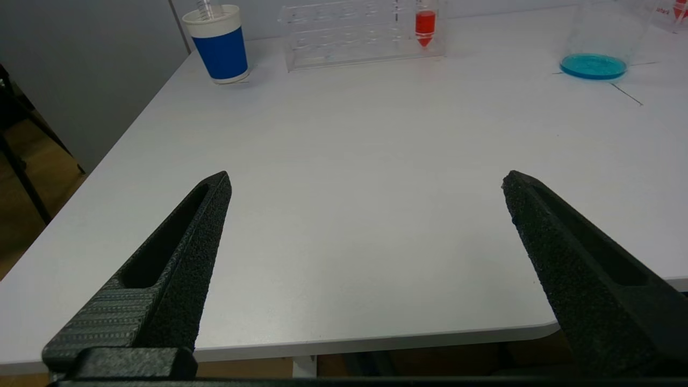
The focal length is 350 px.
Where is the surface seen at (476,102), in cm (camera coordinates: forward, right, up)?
(41.0, 16.1, 10.5)

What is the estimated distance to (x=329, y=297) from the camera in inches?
9.57

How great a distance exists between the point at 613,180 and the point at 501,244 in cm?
12.6

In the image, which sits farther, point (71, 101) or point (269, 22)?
point (71, 101)

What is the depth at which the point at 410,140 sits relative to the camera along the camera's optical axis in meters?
0.368

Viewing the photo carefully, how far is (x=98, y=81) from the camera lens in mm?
781

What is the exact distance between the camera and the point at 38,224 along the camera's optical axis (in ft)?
5.211

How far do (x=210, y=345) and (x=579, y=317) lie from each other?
0.216 meters

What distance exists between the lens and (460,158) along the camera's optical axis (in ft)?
1.108

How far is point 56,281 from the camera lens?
0.279m

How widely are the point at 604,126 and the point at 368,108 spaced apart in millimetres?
249

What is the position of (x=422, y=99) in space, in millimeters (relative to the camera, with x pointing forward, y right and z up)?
(429, 102, 113)

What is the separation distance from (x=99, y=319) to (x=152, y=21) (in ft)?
2.581

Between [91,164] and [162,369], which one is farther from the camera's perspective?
[91,164]

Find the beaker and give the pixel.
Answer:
(594, 53)

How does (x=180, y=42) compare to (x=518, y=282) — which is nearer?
(x=518, y=282)

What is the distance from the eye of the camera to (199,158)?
1.264 ft

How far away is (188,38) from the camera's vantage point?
0.700 meters
